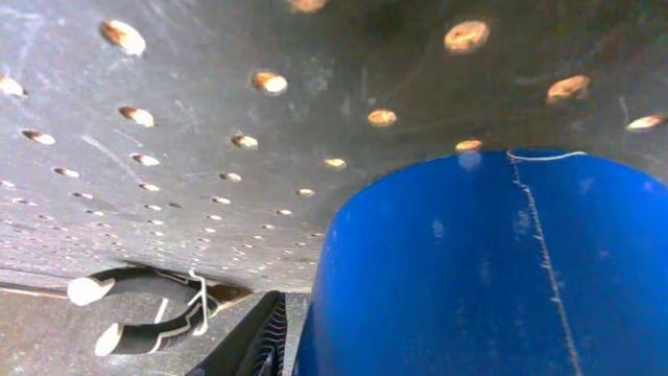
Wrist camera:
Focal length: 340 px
Q: Pick the farther one: the spot at column 239, row 359 or the spot at column 61, row 297.
A: It would be the spot at column 61, row 297.
Q: Figure out whether the spot at column 50, row 151 or the spot at column 32, row 346 is nearer the camera.
A: The spot at column 50, row 151, by the look of it.
Q: How much is the distance from the spot at column 430, row 180 to the spot at column 72, row 330? Round it.
A: roughly 0.54 m
Q: How far does the spot at column 130, row 285 lie from the point of view of this shot? Round it.
A: I'd estimate 0.23 m.
Q: Looking at this photo, what's the depth of the spot at column 72, row 330? Round it.
A: Its depth is about 0.43 m.
Q: How far off is the spot at column 32, row 346 from the spot at column 130, row 285? Round it.
A: Roughly 0.37 m.
Q: What depth does the camera see the spot at column 430, row 180 at? Round it.
A: The depth is 0.07 m.
